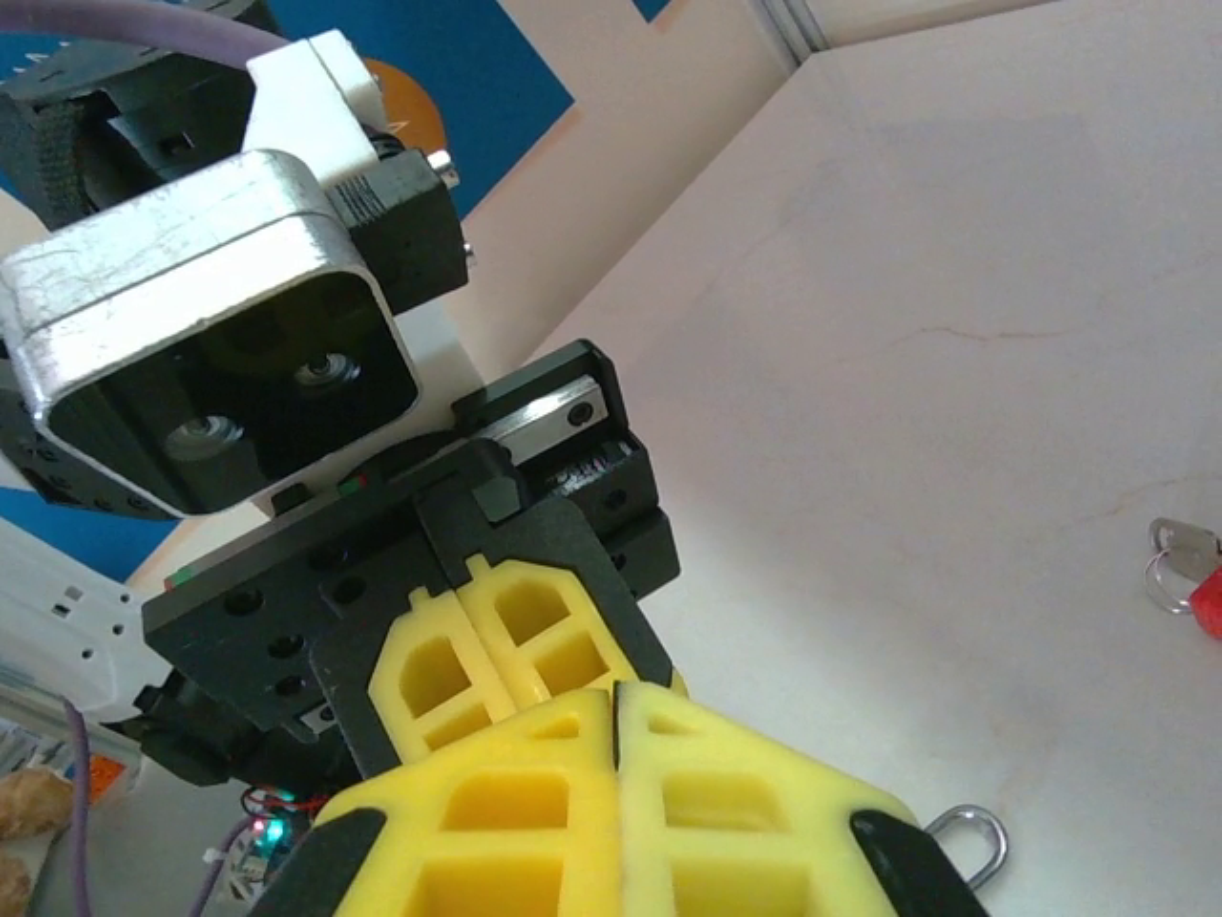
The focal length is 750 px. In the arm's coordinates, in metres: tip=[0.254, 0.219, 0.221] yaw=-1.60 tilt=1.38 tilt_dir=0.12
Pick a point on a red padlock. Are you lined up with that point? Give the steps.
Red padlock: at (1207, 608)
Going straight down, the gripper lands: below the picture
Error right in the picture ≈ 0.085 m
Error up in the picture ≈ 0.098 m
Picture right, in the arm's axes = (cos(yaw), sin(yaw)) = (cos(-1.60), sin(-1.60)) = (-0.029, -1.000)
Picture up, in the arm's axes = (-sin(yaw), cos(yaw)) = (1.000, -0.029)
Move = error right * picture right + error up * picture up = 0.085 * (-0.029, -1.000) + 0.098 * (1.000, -0.029) = (0.096, -0.088) m
Goal = tip + move = (0.254, 0.219) + (0.096, -0.088) = (0.350, 0.131) m
Length of the move = sqrt(0.096^2 + (-0.088)^2) = 0.130 m
Lined up (within 0.02 m)? 0.130 >= 0.02, so no
